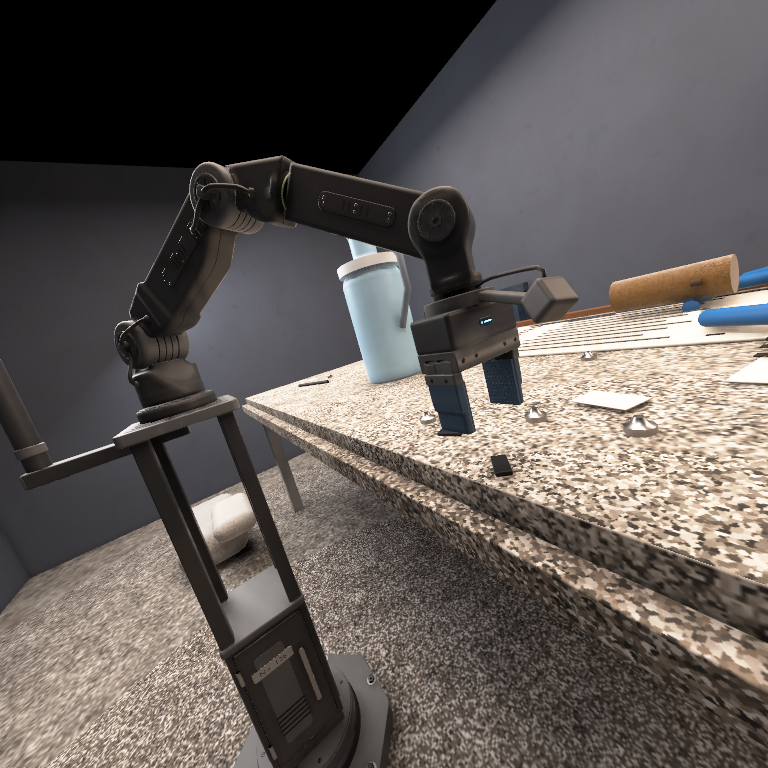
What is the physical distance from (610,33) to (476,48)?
83.4cm

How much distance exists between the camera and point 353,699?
2.514ft

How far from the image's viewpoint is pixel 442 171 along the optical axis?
7.872 ft

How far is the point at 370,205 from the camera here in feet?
1.117

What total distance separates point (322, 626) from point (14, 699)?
1.208 m

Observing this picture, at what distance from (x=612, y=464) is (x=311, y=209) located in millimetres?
432

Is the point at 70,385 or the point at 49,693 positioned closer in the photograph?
the point at 49,693

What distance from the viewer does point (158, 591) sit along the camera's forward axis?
151.9 cm

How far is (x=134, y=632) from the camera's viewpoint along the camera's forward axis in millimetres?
1297

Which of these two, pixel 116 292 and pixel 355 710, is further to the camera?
pixel 116 292

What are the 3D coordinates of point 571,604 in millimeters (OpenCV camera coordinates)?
(143, 168, 230)

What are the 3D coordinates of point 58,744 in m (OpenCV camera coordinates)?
(-1.009, 1.117, 0.936)

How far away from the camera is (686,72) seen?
1.291 m

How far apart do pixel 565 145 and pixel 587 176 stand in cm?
22.7

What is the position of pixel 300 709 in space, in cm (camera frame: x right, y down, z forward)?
(-17.9, 69.7, 64.6)

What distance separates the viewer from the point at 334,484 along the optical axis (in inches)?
84.37

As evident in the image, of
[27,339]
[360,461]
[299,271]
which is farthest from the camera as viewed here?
[299,271]

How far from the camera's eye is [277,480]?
2.485 metres

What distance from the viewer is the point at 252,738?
779 mm

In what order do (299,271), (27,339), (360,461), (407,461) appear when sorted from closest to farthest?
(407,461), (360,461), (27,339), (299,271)

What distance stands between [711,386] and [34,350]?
10.430ft

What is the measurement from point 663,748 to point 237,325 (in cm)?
301.5

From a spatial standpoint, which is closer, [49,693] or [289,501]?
[49,693]
